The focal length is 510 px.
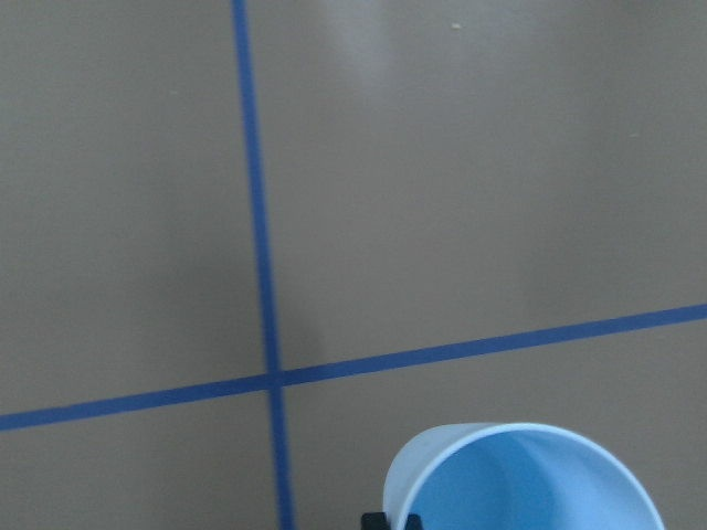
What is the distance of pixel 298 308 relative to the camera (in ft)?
1.117

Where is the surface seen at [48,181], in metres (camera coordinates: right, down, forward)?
(-0.205, -0.058, 0.344)

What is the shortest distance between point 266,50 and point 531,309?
257 mm

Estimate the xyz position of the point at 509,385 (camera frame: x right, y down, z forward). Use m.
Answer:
(0.104, 0.079, 0.340)

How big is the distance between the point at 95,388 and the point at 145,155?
6.19 inches

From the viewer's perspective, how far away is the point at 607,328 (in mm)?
348

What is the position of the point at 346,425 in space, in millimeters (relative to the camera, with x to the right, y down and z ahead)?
(-5, 103, 332)

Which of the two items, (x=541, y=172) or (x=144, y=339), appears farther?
(x=541, y=172)

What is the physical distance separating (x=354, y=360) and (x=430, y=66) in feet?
0.698

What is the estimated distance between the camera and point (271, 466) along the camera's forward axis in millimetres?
327

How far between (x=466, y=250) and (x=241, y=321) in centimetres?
15.9

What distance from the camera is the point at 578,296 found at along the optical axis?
34.9 cm

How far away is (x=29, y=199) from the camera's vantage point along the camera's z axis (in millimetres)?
342

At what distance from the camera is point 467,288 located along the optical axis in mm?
347

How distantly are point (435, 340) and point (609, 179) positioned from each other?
16.8 centimetres

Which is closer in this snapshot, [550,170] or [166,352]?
[166,352]

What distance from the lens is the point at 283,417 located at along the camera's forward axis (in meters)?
0.331

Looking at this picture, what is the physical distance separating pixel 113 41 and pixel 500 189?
29.0 cm

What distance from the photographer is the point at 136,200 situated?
0.345 m

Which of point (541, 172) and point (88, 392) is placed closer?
point (88, 392)

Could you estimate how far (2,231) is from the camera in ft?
1.111
